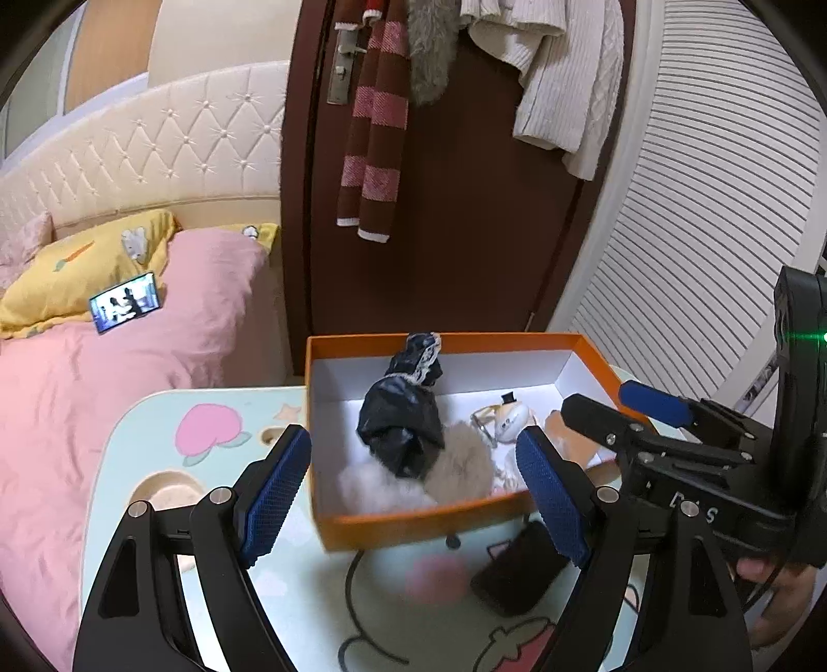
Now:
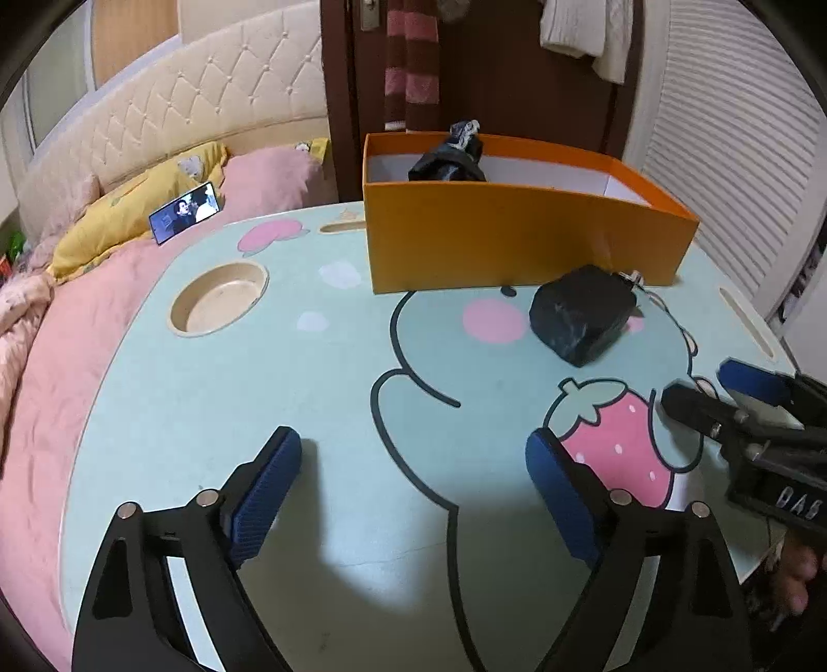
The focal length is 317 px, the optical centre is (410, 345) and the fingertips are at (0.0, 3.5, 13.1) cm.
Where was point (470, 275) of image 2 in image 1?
[418, 534]
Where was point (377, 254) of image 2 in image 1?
[325, 526]
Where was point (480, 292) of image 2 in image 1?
[427, 546]
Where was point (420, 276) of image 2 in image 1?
[369, 540]
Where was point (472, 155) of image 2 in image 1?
[429, 385]
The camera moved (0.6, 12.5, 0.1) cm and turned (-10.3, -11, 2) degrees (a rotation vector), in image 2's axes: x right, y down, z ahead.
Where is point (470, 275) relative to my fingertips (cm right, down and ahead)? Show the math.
Same point in image 1: (418, 534)
Lens distortion: too large to triangulate
Depth ≈ 17.6 cm
Right of the camera = (x − centre x) × depth / focal length = (470 − 410) × 17.6 / 317 = 3.3 cm
Down from the camera = (y − centre y) × depth / focal length = (275 − 345) × 17.6 / 317 = -3.9 cm
Offset = (right, down, depth) − fingertips = (3.3, -3.9, 17.6) − (0.0, 3.5, 13.1) = (3.3, -7.4, 4.5) cm
Between the fingers? no
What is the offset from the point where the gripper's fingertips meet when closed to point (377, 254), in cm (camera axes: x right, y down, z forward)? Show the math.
Same point in image 1: (325, 526)
Lens distortion: too large to triangulate
Depth ≈ 15.9 cm
Right of the camera ≈ -1.7 cm
Down from the camera ≈ -4.8 cm
Offset = (right, down, depth) − fingertips = (-1.7, -4.8, 15.9) − (0.0, 3.5, 13.1) = (-1.7, -8.3, 2.8) cm
Between the fingers? no
